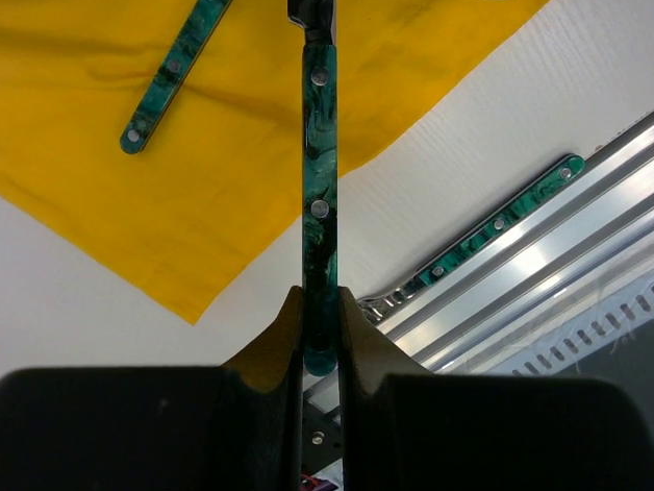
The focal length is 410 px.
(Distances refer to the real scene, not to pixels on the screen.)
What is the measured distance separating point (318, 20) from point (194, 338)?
0.24 meters

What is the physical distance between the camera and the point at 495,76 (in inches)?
8.49

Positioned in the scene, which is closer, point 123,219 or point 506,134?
point 506,134

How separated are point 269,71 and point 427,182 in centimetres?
10.9

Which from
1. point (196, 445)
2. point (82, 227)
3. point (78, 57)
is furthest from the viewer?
point (82, 227)

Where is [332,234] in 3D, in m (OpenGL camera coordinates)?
(0.002, 0.004, -0.137)

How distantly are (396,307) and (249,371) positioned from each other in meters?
0.22

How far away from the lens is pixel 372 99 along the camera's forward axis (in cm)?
21.9

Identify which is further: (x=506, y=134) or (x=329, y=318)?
(x=506, y=134)

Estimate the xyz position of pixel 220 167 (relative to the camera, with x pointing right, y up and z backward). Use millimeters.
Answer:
(-61, 44, -234)

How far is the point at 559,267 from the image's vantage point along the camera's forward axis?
0.27m

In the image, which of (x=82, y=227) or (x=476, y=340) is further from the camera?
(x=476, y=340)

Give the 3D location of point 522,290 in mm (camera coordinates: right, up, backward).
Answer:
(133, -31, -276)

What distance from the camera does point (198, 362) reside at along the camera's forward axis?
31.1 cm

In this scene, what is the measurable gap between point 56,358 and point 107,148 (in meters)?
0.18

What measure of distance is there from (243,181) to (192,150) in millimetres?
33

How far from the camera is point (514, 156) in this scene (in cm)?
23.5

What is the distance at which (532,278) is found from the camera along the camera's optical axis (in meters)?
0.27

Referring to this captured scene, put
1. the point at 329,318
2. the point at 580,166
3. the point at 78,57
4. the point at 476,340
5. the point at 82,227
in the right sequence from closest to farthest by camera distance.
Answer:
the point at 329,318, the point at 78,57, the point at 580,166, the point at 82,227, the point at 476,340

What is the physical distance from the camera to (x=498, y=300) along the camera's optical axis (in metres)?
0.28

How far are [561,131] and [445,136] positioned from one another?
66 mm

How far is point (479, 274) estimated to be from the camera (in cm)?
27.1

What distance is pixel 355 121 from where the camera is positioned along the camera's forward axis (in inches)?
8.80
